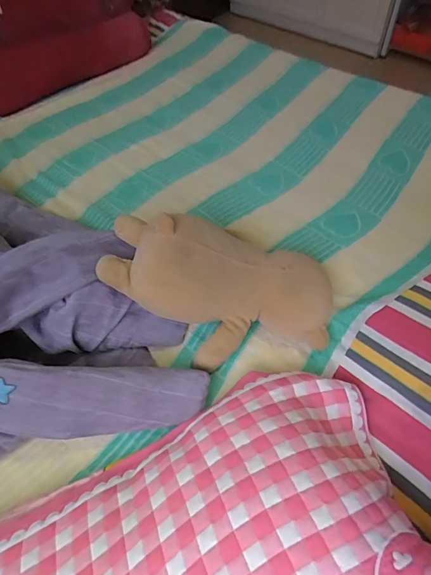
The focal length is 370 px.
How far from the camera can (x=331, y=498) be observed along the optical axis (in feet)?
1.494

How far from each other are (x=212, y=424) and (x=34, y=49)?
4.260ft

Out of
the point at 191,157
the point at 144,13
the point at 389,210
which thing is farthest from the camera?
the point at 144,13

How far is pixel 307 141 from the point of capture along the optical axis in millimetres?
1056

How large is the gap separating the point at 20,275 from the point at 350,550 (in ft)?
1.934

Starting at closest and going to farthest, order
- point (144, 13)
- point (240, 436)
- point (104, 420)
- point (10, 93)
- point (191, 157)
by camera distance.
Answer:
point (240, 436), point (104, 420), point (191, 157), point (10, 93), point (144, 13)

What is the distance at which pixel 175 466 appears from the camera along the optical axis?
53.2cm

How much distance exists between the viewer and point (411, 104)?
1.171 metres

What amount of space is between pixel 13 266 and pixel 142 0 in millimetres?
1335

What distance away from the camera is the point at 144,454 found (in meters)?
0.601

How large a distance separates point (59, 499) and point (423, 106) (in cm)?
134.5

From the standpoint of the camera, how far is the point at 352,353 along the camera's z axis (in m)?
0.697

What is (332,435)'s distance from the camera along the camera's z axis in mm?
572

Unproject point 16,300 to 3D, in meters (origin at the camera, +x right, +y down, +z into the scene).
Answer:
(-0.320, 0.021, 0.600)

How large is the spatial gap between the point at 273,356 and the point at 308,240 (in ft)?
1.007

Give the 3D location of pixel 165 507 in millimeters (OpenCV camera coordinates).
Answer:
(-65, 287, 487)

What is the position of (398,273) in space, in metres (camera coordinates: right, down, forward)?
(0.394, -0.031, 0.804)

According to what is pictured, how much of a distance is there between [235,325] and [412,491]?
374mm

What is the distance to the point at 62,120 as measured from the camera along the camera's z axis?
1.194 m

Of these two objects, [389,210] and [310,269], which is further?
[389,210]

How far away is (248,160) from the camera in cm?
111.3

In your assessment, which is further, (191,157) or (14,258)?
(191,157)

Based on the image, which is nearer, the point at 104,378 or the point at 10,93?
the point at 104,378
